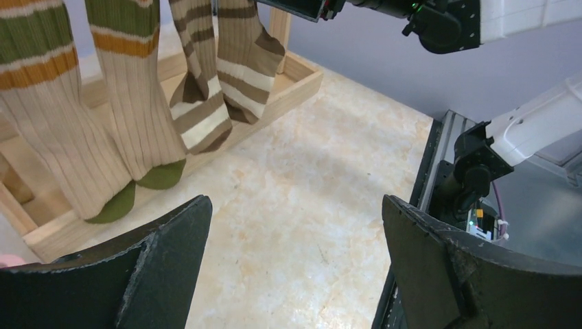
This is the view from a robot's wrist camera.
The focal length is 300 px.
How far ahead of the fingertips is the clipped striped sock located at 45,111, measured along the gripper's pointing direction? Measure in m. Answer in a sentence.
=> Counting only the direction the gripper points, the clipped striped sock located at 45,111 is ahead of the jaw tips by 0.121 m.
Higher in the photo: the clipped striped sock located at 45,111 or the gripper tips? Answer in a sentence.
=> In the photo, the clipped striped sock located at 45,111 appears higher than the gripper tips.
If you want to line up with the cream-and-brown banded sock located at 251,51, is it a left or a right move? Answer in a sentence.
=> For alignment with the cream-and-brown banded sock located at 251,51, the direction of travel is left.
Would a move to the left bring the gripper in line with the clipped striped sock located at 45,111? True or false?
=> true
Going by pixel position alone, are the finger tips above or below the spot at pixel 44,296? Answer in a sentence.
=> The finger tips appear above the spot at pixel 44,296 in the picture.
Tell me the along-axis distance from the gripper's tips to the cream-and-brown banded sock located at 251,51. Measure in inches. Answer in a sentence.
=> Depth-wise, along the approach, the cream-and-brown banded sock located at 251,51 lies in front of the fingers by 9.5 in.
